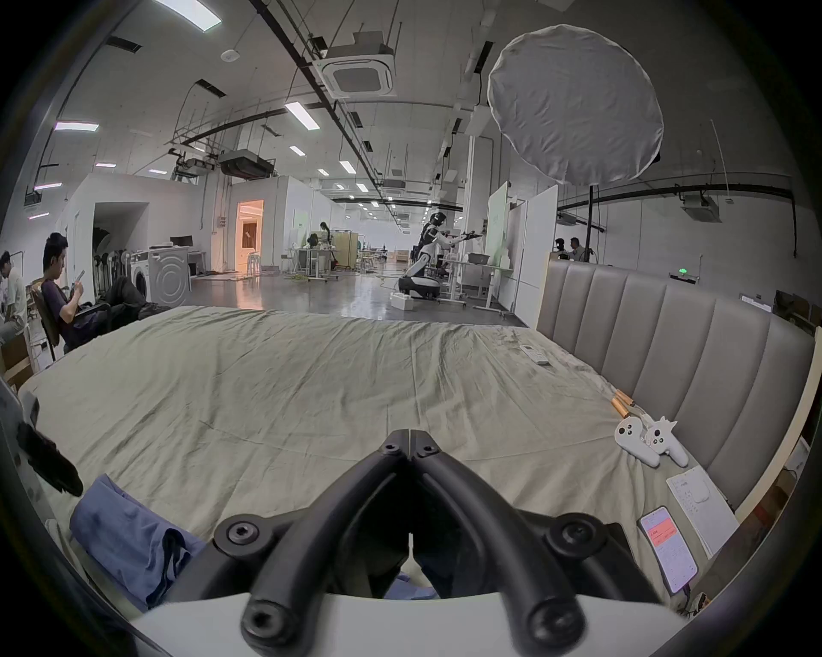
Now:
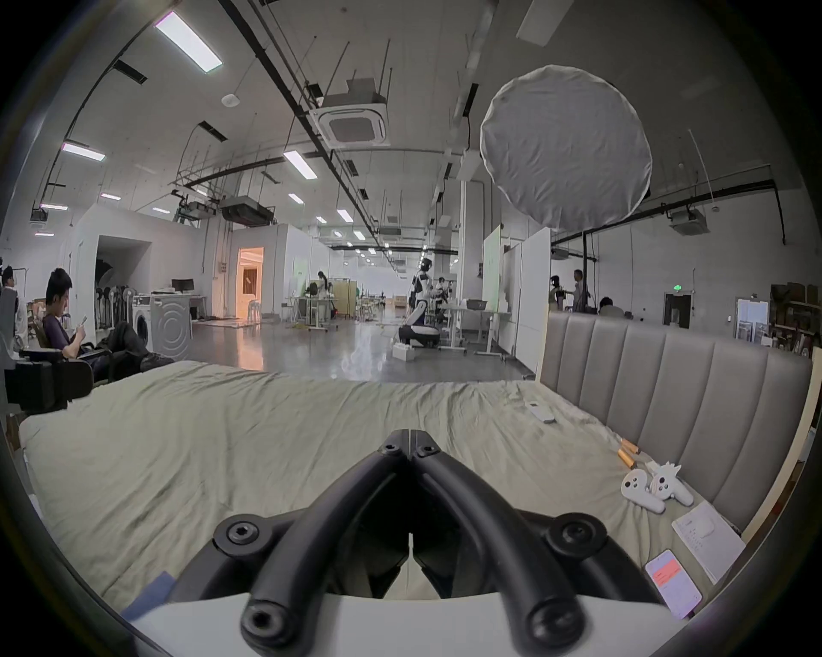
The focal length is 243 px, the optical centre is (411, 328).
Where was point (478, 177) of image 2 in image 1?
[487, 134]
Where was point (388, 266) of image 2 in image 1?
[391, 220]
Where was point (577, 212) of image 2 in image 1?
[584, 166]
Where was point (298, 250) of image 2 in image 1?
[298, 202]
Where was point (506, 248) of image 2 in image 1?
[512, 205]
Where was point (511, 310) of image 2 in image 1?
[513, 267]
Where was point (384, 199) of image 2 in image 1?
[389, 152]
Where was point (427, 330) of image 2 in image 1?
[427, 282]
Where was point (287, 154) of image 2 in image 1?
[288, 106]
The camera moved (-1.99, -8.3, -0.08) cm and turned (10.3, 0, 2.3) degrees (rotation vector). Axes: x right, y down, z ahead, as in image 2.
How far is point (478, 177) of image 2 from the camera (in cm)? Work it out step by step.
Same point in image 1: (487, 134)
Lens distortion: too large to triangulate
Depth ≈ 555.3 cm
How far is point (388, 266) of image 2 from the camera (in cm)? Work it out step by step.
Same point in image 1: (391, 220)
Lens distortion: small
Without the rotation = (391, 220) rotated by (-10.3, 0, -2.3) degrees = (389, 270)
Shift in y = 270 - 266 = 4 px, too small to triangulate
Depth ≈ 732.4 cm
